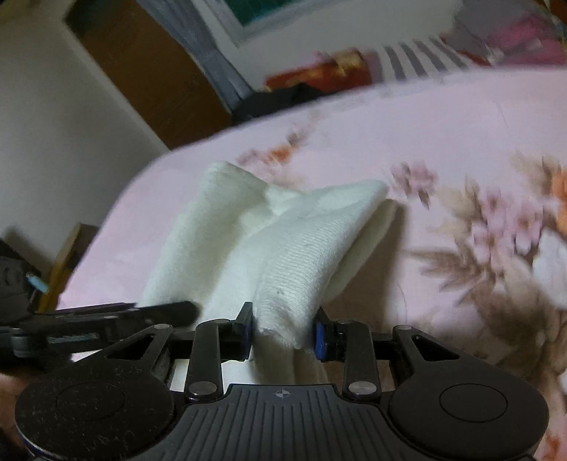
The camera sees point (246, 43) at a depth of 158.4 centimeters.
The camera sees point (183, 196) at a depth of 44.8 centimeters.
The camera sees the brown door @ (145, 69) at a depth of 173.6 centimeters.
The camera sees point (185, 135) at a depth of 222.7 centimeters.
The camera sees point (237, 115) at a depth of 111.1 centimeters.
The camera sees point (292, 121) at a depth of 45.1 centimeters.
